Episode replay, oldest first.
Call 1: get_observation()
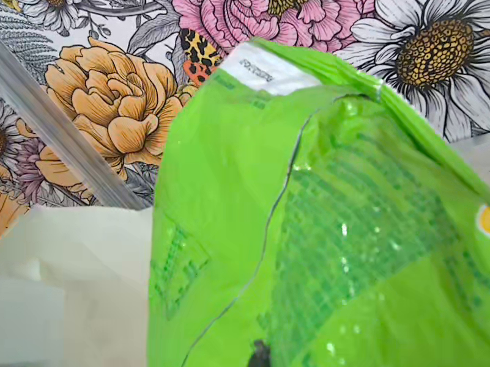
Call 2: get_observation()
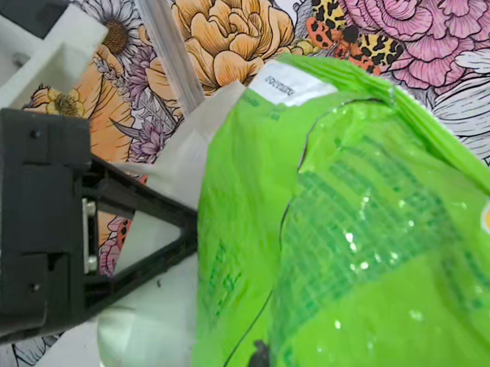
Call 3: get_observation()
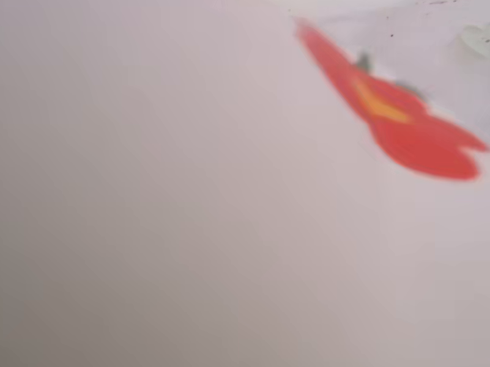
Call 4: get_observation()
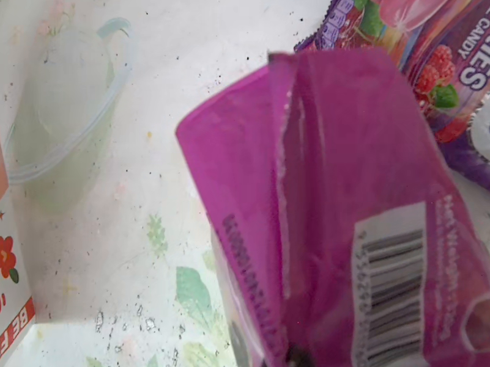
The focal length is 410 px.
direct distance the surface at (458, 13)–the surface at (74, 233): 40 centimeters.
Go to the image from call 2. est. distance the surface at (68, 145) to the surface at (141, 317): 8 centimeters.
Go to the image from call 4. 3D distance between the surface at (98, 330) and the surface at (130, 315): 5 centimeters.
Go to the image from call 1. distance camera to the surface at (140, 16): 60 centimeters.
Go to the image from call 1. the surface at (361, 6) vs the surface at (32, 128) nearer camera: The surface at (361, 6).
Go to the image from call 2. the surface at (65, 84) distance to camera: 20 centimeters.
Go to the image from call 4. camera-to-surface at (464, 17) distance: 18 centimeters.
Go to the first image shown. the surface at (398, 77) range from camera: 54 centimeters.
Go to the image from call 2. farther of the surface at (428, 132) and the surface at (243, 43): The surface at (243, 43).
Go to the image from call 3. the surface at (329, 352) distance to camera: 9 centimeters.
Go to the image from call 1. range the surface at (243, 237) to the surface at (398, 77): 49 centimeters.
